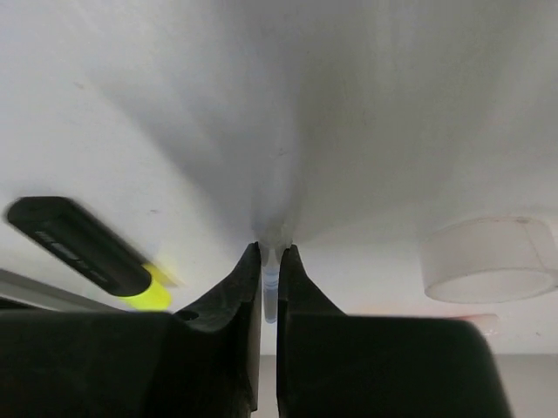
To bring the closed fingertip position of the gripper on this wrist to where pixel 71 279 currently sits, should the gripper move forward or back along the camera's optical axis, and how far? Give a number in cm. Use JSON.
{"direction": "forward", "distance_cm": 6.5}

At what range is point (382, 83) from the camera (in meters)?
0.076

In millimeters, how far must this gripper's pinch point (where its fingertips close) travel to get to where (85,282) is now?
148

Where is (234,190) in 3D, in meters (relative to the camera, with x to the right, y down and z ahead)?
(-0.018, -0.006, 0.117)

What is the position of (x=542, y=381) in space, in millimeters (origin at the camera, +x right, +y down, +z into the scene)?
(319, 218, 422)

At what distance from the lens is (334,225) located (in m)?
0.136

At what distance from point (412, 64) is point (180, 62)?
0.049 meters

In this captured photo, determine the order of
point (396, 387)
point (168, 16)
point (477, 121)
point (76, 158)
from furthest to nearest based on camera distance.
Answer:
point (76, 158)
point (477, 121)
point (168, 16)
point (396, 387)

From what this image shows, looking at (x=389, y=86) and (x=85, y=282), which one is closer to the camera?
(x=389, y=86)

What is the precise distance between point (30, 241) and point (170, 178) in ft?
0.342

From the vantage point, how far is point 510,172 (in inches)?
4.01

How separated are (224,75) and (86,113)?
40mm

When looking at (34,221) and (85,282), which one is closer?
(34,221)

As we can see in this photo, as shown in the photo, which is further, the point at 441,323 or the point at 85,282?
the point at 85,282

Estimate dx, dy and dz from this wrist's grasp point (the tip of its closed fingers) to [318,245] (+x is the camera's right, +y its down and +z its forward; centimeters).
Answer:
(2.0, -0.2, 0.4)

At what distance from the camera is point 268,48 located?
7.0 centimetres

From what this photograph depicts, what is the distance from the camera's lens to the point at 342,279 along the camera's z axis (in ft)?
0.630

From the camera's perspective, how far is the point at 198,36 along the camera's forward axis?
0.223 feet

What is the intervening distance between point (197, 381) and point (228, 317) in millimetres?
23

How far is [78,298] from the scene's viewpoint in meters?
0.253

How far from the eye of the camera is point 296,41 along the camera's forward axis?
68 millimetres

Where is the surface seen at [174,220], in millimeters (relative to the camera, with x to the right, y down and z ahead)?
(-45, 6, 138)

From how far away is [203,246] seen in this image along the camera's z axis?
16.1 centimetres

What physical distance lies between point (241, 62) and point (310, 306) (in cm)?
5.7

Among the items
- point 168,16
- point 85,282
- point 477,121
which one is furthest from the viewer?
point 85,282

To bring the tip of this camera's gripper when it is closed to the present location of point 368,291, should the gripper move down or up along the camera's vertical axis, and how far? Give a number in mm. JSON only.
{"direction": "down", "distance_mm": 33}

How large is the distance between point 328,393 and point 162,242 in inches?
5.59
